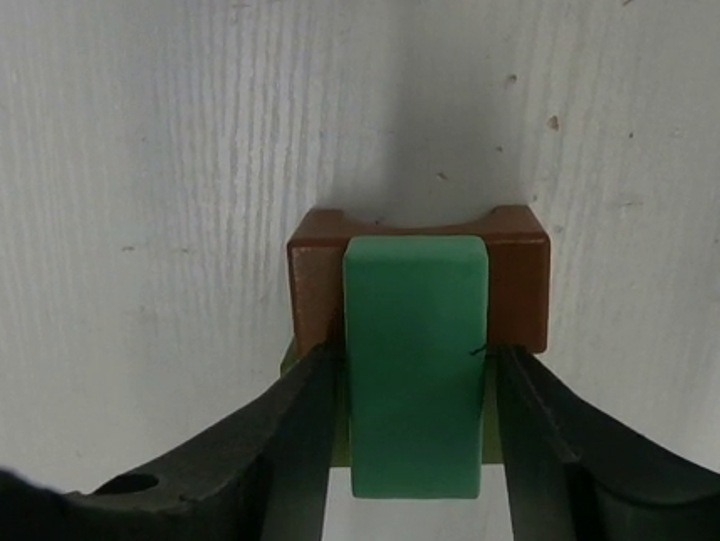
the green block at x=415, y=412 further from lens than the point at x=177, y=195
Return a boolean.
false
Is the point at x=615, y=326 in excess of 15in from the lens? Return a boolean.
false
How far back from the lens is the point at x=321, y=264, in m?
Approximately 0.150m.
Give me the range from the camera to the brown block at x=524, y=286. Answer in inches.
It's 5.8in away.
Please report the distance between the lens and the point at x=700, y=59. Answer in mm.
155mm or so.
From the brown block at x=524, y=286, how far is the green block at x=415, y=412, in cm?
Around 3.7cm, point to point.
